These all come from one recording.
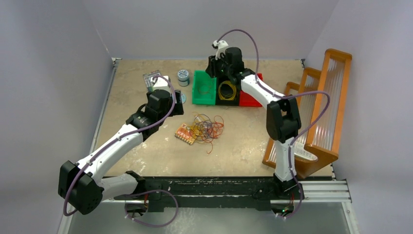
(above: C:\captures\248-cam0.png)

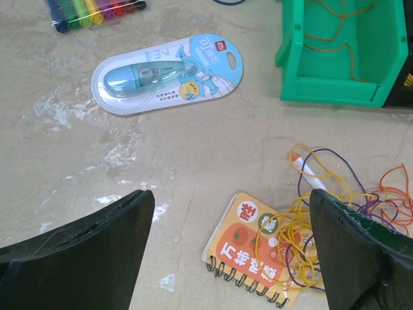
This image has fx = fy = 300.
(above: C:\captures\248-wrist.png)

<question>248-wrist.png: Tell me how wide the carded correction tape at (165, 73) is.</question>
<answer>About 0.029 m.</answer>
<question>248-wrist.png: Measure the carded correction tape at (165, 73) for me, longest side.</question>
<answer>About 0.086 m.</answer>
